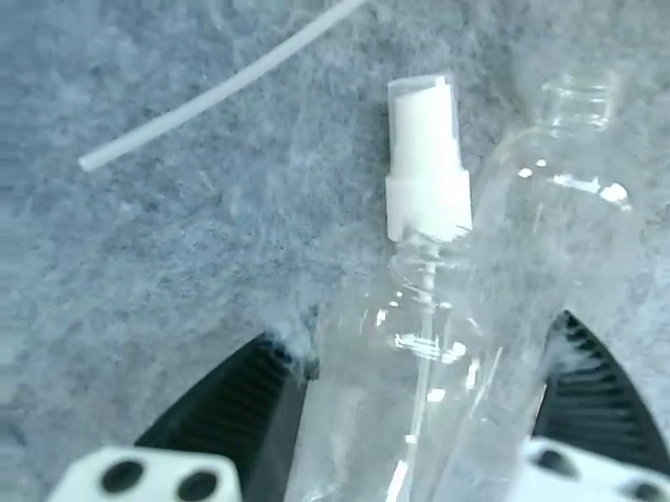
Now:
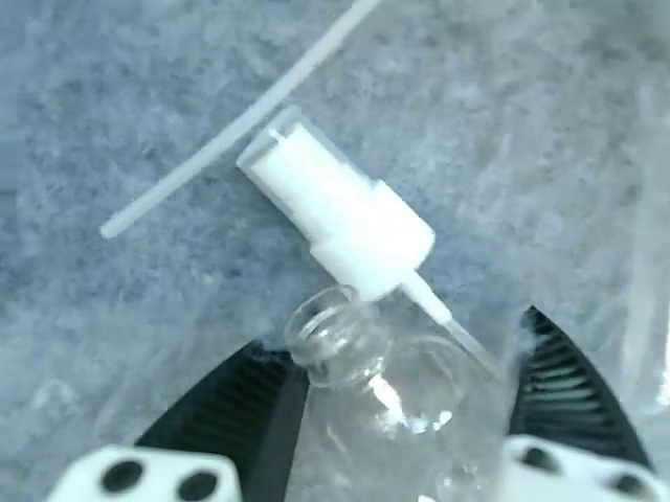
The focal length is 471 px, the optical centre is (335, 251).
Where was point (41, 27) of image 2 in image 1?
out of view
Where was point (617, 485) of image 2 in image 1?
on the gripper
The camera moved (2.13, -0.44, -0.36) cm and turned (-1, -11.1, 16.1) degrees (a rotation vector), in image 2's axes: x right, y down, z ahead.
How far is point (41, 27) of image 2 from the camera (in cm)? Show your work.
Match in image 1: out of view, so can't triangulate
Estimated depth ≈ 9.5 cm
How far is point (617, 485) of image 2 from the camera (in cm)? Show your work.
Match in image 1: it moves with the camera, so can't triangulate
Estimated depth ≈ 6.9 cm
